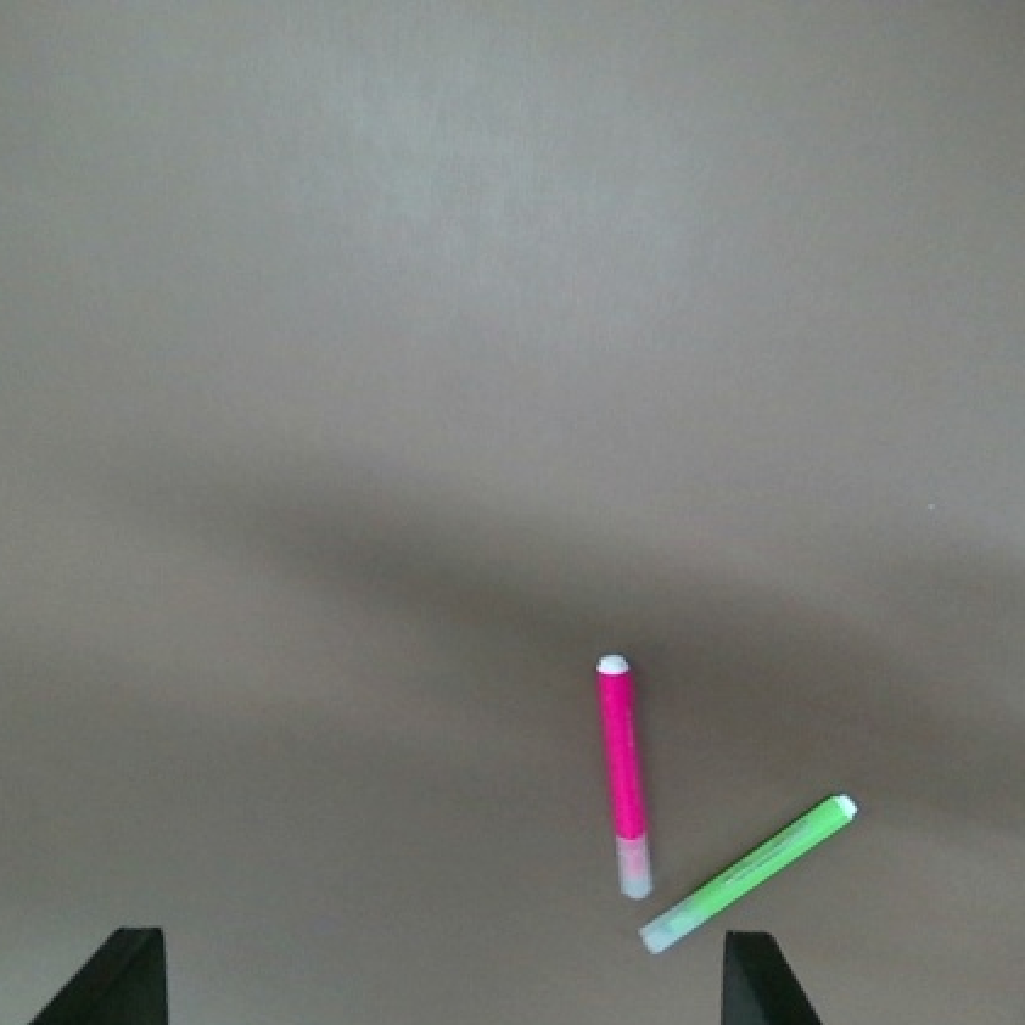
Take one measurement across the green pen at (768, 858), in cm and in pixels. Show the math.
Actual size ≈ 13.4 cm
Edge pixels: (645, 945), (851, 801)
Size in the image = sqrt((851 - 645)^2 + (945 - 801)^2) = 251 px
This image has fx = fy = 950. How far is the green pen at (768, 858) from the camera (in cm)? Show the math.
Distance = focal length * actual size / size in the image = 950 * 13.4 / 251 = 50.7 cm
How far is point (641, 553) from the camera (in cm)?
45.9
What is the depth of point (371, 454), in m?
0.44
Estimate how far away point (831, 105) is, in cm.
40.9
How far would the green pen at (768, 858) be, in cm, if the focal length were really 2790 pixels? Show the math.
Distance = focal length * actual size / size in the image = 2790 * 13.4 / 251 = 148.9 cm
